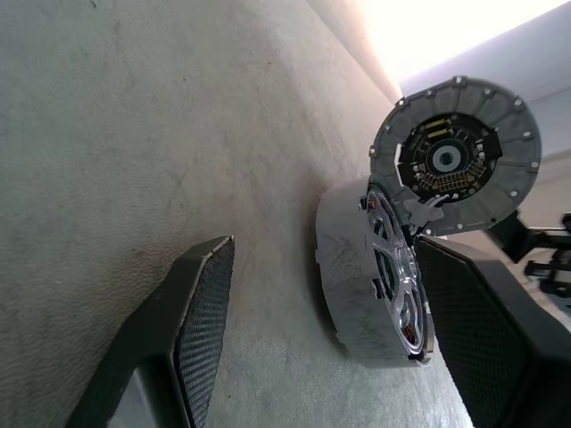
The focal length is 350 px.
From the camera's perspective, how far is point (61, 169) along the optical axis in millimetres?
73

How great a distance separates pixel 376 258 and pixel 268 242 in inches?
1.64

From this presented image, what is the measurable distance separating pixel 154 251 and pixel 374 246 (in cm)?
8.5

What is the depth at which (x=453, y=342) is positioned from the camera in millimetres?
79

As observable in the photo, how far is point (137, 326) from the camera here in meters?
0.064

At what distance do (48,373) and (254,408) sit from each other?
0.187ft

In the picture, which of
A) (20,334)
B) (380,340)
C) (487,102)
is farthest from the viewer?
(487,102)

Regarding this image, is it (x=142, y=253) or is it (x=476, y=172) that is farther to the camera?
(x=476, y=172)

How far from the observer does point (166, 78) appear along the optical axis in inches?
4.39

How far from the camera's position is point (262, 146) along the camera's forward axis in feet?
0.490

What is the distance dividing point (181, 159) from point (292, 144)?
79 millimetres

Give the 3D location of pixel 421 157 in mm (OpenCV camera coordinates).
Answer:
(76, -33, 196)

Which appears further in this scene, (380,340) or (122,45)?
(380,340)

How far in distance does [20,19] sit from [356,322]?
136 mm

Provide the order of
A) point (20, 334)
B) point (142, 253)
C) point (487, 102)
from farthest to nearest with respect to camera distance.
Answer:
point (487, 102) > point (142, 253) > point (20, 334)

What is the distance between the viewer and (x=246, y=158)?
136 millimetres

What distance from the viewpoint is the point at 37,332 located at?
2.41 inches

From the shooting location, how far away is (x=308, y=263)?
0.151m

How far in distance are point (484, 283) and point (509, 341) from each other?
11 mm

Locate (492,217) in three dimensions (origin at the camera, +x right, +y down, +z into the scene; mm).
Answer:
(109, 0, 185)

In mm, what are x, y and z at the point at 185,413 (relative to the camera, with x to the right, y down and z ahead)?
(-18, 35, 63)

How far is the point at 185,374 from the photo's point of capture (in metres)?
0.062

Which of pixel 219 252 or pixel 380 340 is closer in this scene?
pixel 219 252
